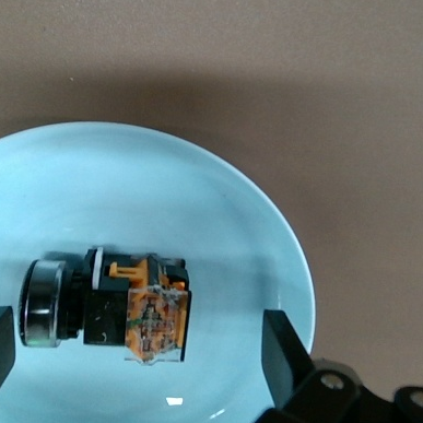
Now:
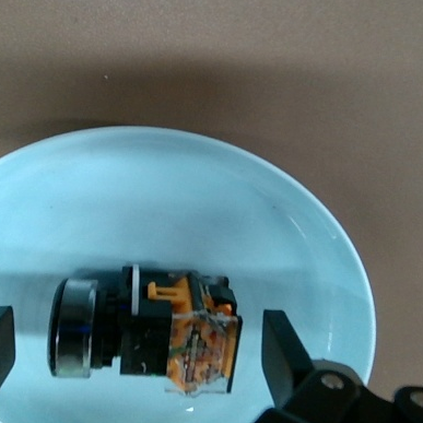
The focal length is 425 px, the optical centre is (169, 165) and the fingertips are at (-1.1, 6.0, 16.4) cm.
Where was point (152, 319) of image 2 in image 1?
[110, 293]
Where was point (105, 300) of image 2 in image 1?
[71, 278]
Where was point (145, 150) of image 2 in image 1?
[113, 144]
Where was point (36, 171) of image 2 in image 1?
[10, 162]
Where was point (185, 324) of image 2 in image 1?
[141, 297]
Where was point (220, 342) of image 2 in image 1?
[172, 314]
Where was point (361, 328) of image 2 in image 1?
[300, 305]
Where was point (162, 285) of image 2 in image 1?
[123, 265]
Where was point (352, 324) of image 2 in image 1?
[295, 303]
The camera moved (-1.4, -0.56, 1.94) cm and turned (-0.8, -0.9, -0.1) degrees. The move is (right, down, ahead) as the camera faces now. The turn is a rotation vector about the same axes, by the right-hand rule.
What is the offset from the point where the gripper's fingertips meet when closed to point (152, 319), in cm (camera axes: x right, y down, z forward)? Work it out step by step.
Same point in image 1: (110, 293)
Lens distortion: small
Without the rotation = (110, 293) rotated by (0.8, 0.9, 0.1) degrees = (117, 286)
Disparity in x = 117 - 152 = -35 px
Pixels from centre = 117 - 169 = -52 px
Depth = (focal length × move right - pixels from centre × move ahead) / disparity = (425 × (-1.4) - (-52) × 1.94) / (-35) = (-595 - (-100.88)) / (-35) = -494.12 / (-35) = 14.1 cm
Right of the camera = (x - centre x) × depth / focal length = (152 - 169) × 14.1 / 425 = -0.6 cm
Down from the camera = (y - centre y) × depth / focal length = (319 - 165) × 14.1 / 425 = 5.1 cm
Offset = (right, down, depth) - fingertips = (-0.6, 5.1, 14.1) - (-1.1, 6.0, 16.4) = (0.5, -0.9, -2.3) cm
Is that point where the fingertips would close? maybe
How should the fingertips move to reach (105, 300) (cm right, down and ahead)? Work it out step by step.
Same point in image 1: (71, 278)
Lens distortion: small
Without the rotation = (71, 278) rotated by (0.8, 0.9, 0.1) degrees = (78, 271)
Disparity in y = 271 - 300 = -29 px
Pixels from centre = 271 - 165 = 106 px
Depth = (focal length × move down - pixels from centre × move ahead) / disparity = (425 × (-0.56) - 106 × 1.94) / (-29) = (-238 - 205.64) / (-29) = -443.64 / (-29) = 15.3 cm
Right of the camera = (x - centre x) × depth / focal length = (105 - 169) × 15.3 / 425 = -2.3 cm
Down from the camera = (y - centre y) × depth / focal length = (300 - 165) × 15.3 / 425 = 4.9 cm
Offset = (right, down, depth) - fingertips = (-2.3, 4.9, 15.3) - (-1.1, 6.0, 16.4) = (-1.2, -1.1, -1.1) cm
Is that point where the fingertips would close? maybe
